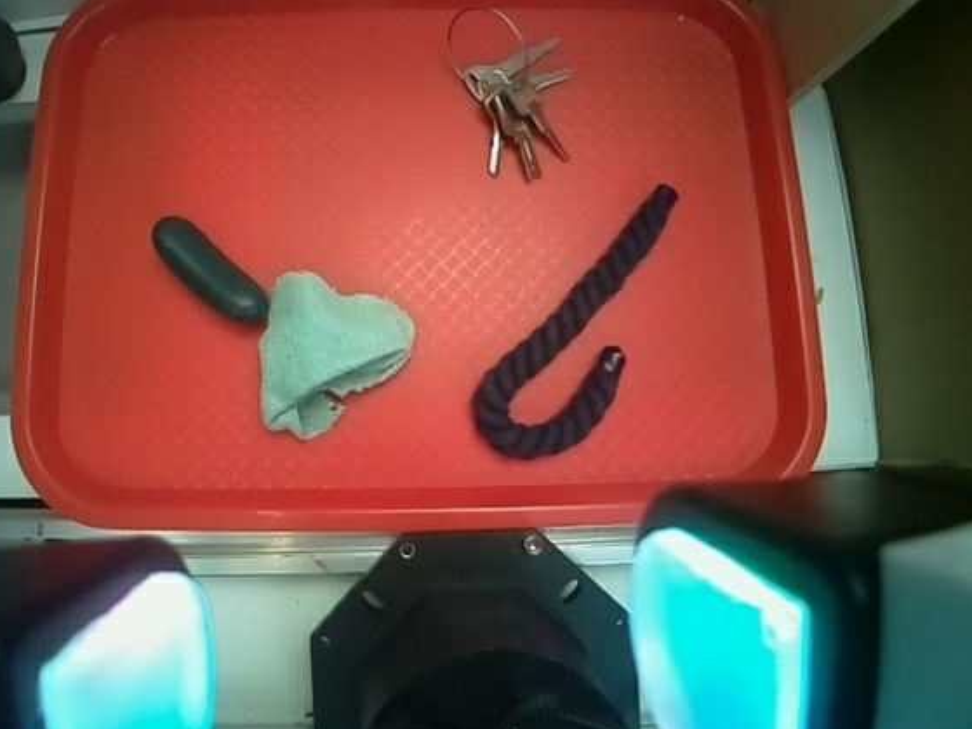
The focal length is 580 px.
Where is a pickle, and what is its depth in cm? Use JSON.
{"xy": [206, 263], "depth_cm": 27.5}
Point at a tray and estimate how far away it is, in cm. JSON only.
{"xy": [246, 89], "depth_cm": 30.2}
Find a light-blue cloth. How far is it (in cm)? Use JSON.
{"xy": [332, 348], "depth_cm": 25.9}
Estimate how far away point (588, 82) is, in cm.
30.6
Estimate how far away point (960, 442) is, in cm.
24.4
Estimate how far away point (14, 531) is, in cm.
27.7
